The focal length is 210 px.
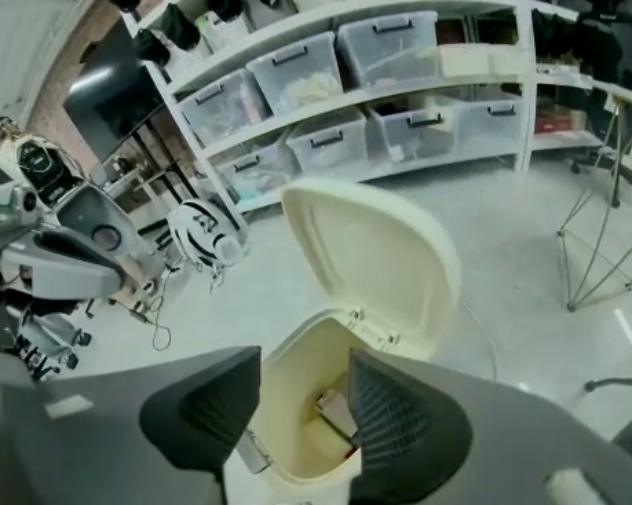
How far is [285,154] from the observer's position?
3.756 feet

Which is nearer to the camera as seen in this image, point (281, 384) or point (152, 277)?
point (281, 384)

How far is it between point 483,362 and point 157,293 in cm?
179.7

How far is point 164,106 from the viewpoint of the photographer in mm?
1018

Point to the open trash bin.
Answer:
(375, 258)

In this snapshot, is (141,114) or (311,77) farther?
(141,114)

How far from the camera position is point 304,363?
1.209 feet

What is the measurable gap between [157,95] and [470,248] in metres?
1.949

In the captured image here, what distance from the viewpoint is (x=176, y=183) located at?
1.878 m

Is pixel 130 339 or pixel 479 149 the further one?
pixel 130 339

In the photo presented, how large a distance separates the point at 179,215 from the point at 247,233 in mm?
467

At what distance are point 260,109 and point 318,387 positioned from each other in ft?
4.085

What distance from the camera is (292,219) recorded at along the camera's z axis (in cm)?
23.4

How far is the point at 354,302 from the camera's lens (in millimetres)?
316

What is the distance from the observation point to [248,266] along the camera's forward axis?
1149 millimetres

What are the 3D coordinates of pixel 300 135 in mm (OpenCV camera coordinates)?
(-76, -618, 1003)

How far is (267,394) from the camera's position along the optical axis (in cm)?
30.8

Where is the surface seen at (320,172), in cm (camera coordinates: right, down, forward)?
(2.6, -46.5, 115.9)
